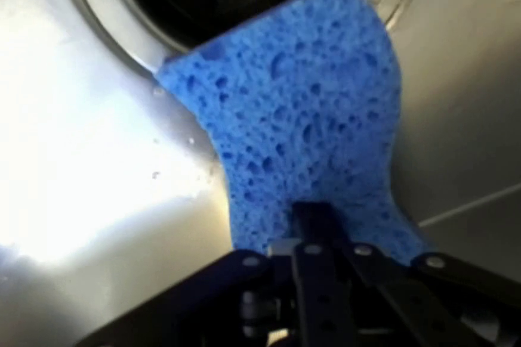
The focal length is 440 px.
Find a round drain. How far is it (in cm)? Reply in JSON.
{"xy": [158, 11], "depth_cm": 15.6}
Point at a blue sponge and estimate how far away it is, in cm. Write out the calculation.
Location: (288, 85)
Opposite edges: (228, 186), (399, 107)
Size in pixels = √((399 − 228)² + (186 − 107)²) = 188 px
Real size ≈ 6.4 cm
Depth = focal length × real size / size in pixels = 440 × 6.4 / 188 = 15.0 cm
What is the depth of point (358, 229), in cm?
16.2
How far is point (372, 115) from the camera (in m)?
0.146
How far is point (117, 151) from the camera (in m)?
0.171
